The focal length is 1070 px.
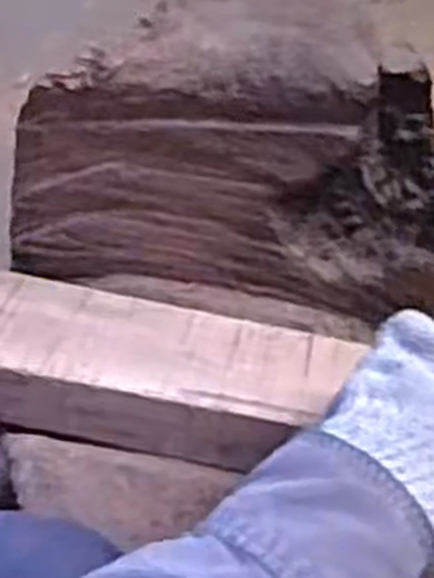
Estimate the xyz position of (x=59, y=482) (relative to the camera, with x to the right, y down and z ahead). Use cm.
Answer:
(-8.4, 10.3, 56.3)

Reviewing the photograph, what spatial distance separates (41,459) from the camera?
57.5 centimetres

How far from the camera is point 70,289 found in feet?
2.169

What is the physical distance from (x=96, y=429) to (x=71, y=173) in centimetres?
16.7

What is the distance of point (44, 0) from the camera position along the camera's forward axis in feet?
3.633

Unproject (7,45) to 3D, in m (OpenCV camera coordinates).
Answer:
(-0.211, -0.244, 1.090)

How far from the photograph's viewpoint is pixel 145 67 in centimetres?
62.1

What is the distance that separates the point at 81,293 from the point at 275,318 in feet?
0.407

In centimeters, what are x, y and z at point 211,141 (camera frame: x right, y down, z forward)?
(-0.4, -8.7, 64.4)

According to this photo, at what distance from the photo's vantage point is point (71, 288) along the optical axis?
661 millimetres

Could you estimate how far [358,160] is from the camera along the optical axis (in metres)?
0.651

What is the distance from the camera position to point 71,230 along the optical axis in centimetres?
68.1

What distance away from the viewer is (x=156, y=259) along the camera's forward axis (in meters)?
0.691

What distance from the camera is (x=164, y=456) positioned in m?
0.582
